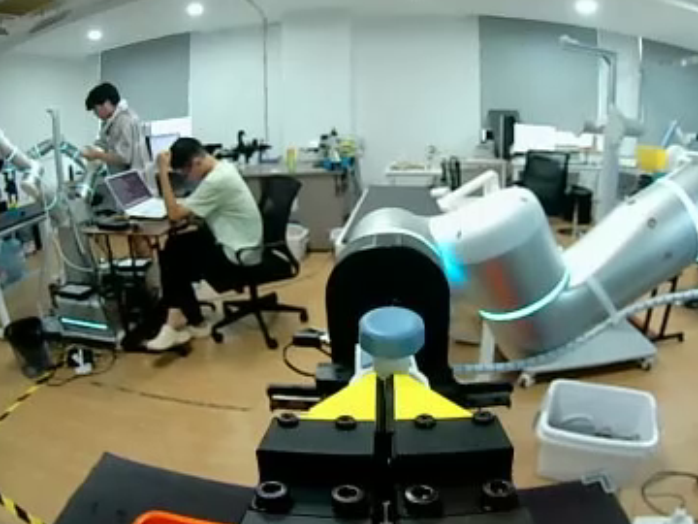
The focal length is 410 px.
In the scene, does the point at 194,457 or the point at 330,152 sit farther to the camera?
the point at 330,152

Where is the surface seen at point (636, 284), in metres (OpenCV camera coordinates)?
(0.276, 0.028, 0.327)

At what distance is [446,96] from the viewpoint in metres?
4.554

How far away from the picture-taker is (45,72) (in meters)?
3.868

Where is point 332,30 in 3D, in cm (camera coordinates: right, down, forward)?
(-23.5, -269.7, 427.6)

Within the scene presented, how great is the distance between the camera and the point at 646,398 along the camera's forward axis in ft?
3.780

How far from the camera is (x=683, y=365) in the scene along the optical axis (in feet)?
5.416

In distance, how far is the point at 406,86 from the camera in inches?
178.85

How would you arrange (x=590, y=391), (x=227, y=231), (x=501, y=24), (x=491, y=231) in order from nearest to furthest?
1. (x=491, y=231)
2. (x=590, y=391)
3. (x=227, y=231)
4. (x=501, y=24)

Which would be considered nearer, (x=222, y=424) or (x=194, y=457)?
(x=194, y=457)

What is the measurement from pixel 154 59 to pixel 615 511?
19.930ft

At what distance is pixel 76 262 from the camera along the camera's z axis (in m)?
2.252

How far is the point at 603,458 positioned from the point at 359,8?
4788mm

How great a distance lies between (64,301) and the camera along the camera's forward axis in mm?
2049

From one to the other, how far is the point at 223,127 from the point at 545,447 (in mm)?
4971

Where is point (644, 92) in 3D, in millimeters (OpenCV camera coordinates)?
(3987, -2226, 4160)

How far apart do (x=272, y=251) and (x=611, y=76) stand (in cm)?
204.9

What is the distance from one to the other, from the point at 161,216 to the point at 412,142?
346.3 cm

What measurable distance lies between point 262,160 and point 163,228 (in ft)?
8.510

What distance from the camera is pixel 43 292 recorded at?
2.899 meters

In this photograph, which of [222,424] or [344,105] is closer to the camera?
[222,424]

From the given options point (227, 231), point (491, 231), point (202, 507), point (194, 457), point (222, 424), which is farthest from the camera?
point (227, 231)

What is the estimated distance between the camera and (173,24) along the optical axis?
404.5cm
